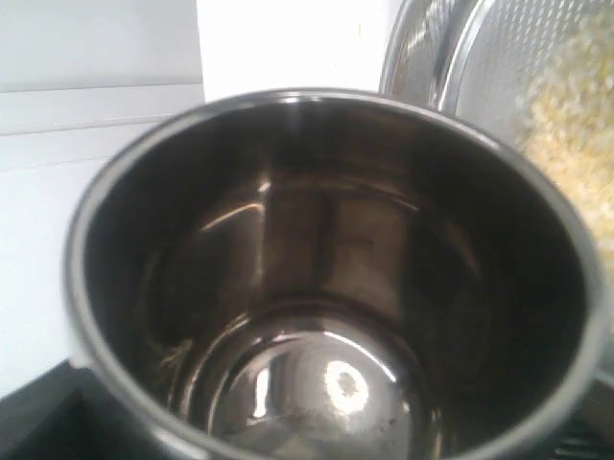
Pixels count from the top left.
- Which is farther out, pixel x=121, y=59 or pixel x=601, y=124? Reply in plain English.
- My answer is pixel x=121, y=59.
- Relative to the camera, is pixel x=493, y=47 nearer than pixel x=274, y=65? Reply YES or NO.
- YES
- what is distance between pixel x=436, y=55 and pixel x=121, y=59
Reply in plain English.
- Roughly 76.5 centimetres.
- How far is pixel x=306, y=53 from where the picture was taken? Reply in plain English.
- 34.2 centimetres or so.
- Range to pixel x=436, y=55? Reply in plain English.
- That's 20.5 centimetres.
- Camera-to-pixel x=22, y=316 range? Reply in plain English.
- Around 79.9 centimetres.
